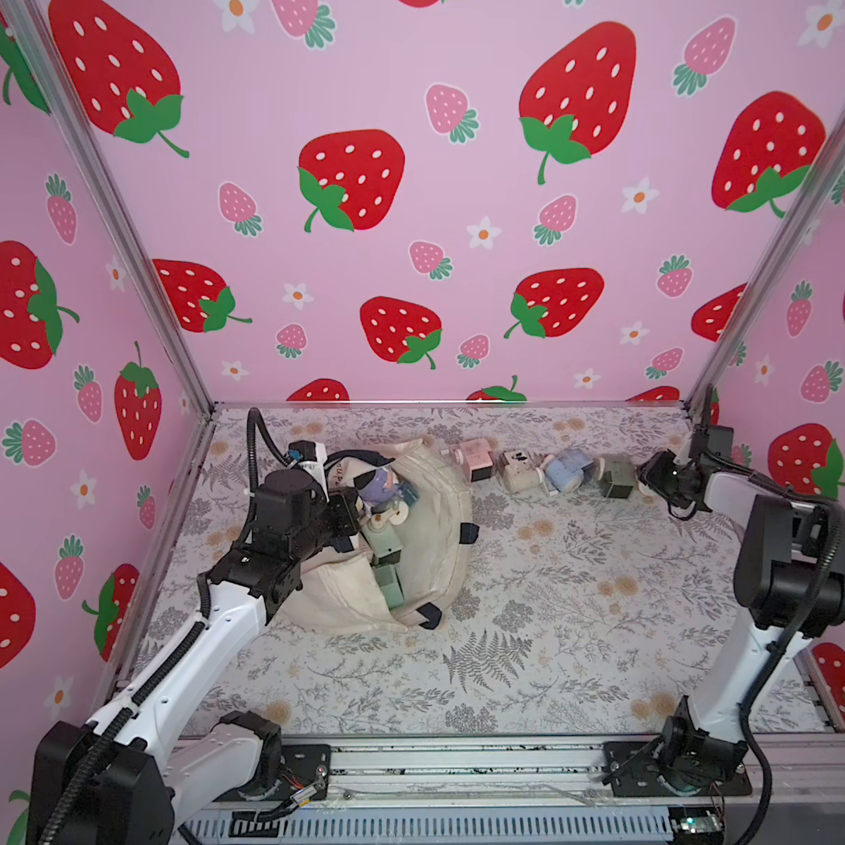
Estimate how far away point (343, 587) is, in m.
0.76
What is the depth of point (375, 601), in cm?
75.2
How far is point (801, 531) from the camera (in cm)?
58.0
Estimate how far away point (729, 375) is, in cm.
116.0
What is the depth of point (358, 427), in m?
1.20
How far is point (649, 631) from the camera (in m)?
0.89
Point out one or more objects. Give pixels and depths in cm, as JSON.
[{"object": "pink pencil sharpener", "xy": [477, 452], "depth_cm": 107.6}]
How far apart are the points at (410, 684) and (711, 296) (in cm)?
95.8
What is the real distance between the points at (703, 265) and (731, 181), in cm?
16.5
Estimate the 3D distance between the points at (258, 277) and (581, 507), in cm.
80.0
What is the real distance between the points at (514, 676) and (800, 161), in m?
0.98
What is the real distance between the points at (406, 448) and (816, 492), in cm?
71.0
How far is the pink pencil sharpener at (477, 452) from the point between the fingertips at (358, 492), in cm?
34.0
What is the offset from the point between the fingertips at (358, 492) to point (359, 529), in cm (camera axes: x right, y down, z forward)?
1.3, 4.5, -9.6
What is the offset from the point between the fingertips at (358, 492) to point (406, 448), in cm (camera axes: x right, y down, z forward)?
7.5, -7.2, 5.5
